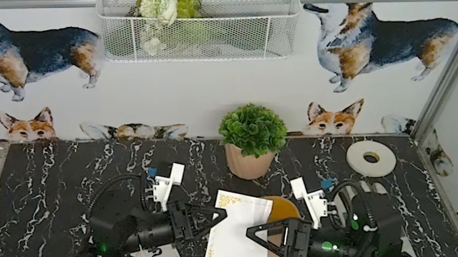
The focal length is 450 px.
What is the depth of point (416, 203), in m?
1.11
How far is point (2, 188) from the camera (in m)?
1.14
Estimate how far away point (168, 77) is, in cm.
113.2
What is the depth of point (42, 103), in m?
1.17
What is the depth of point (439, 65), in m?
1.11
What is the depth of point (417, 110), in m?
1.21
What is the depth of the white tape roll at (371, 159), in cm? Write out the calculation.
Edge pixels: (346, 159), (396, 159)
True size ≈ 12.9 cm
Apparent size = 396 − 346 = 50 px
Distance = focal length × true size ÷ apparent size = 450 × 12.9 ÷ 50 = 116.1 cm
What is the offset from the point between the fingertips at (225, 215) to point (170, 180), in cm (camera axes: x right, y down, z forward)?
-9.4, -6.0, -0.9
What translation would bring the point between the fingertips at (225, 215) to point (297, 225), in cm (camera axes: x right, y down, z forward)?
10.8, 1.0, -7.6
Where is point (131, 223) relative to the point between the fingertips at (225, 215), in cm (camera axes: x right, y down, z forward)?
-15.1, 0.5, -8.9
